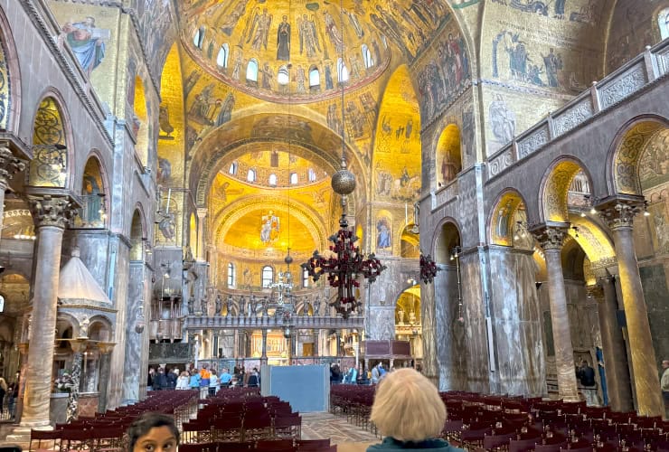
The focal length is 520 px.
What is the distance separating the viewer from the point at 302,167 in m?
36.3

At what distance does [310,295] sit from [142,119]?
71.9 feet

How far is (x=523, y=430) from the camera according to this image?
6773 millimetres

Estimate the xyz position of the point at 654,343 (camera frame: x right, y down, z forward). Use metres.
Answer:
(8.67, 3.19, 14.04)

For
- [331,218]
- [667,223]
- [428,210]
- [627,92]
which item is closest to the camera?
[627,92]

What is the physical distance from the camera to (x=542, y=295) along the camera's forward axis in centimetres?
1983

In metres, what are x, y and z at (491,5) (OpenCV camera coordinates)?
(4.96, -6.97, 16.42)

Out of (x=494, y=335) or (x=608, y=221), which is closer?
(x=608, y=221)

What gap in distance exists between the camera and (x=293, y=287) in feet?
122

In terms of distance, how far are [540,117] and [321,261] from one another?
31.2 ft

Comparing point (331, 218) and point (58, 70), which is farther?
point (331, 218)

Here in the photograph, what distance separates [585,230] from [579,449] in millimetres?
13607

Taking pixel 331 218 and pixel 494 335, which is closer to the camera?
pixel 494 335

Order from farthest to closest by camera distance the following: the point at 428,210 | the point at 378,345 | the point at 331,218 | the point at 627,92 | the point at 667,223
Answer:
the point at 331,218 > the point at 378,345 > the point at 428,210 > the point at 667,223 > the point at 627,92

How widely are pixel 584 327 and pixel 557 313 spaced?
7501 millimetres

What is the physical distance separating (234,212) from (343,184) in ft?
82.7

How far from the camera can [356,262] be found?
11516mm

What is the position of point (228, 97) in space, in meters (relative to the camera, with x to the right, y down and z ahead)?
(-5.16, -6.26, 25.20)

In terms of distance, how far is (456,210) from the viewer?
54.9ft

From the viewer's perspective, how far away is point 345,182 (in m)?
11.8

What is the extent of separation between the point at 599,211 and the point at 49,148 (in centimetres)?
1083

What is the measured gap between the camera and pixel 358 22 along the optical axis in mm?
23875

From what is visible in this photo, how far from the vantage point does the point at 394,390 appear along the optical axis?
5.84 feet
